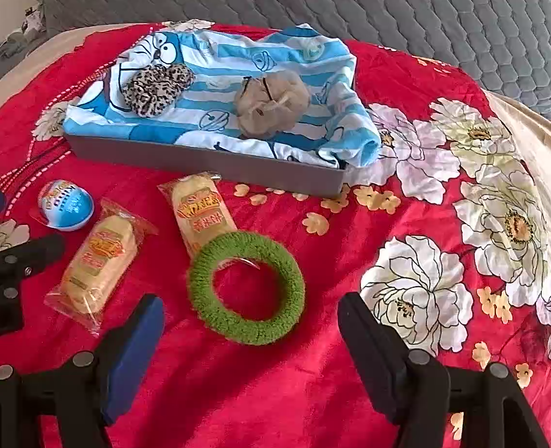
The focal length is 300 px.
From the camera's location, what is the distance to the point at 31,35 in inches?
23.27

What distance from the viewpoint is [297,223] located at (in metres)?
0.252

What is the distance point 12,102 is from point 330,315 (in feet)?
1.763

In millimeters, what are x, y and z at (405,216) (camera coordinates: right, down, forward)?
(111, -6, 240)

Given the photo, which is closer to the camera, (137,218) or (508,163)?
(137,218)

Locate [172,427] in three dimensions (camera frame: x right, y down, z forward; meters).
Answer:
(-0.064, 0.133, 0.152)

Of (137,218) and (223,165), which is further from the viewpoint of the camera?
(223,165)

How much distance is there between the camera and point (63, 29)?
53.6cm

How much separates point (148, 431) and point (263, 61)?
436mm

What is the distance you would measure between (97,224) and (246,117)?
0.179 meters

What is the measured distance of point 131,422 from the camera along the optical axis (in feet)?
0.507

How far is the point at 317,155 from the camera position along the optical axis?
9.44 inches

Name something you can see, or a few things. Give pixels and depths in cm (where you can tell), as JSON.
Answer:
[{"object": "grey tray", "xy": [208, 163], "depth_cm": 26.3}, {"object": "red floral bedspread", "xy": [256, 404], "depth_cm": 16.4}, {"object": "green ring", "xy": [247, 288]}]

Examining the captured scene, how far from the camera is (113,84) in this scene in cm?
31.3

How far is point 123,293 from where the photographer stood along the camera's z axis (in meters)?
0.206

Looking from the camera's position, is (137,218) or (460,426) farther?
(137,218)

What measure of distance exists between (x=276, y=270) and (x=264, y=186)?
97 mm

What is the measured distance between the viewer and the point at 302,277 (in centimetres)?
20.6
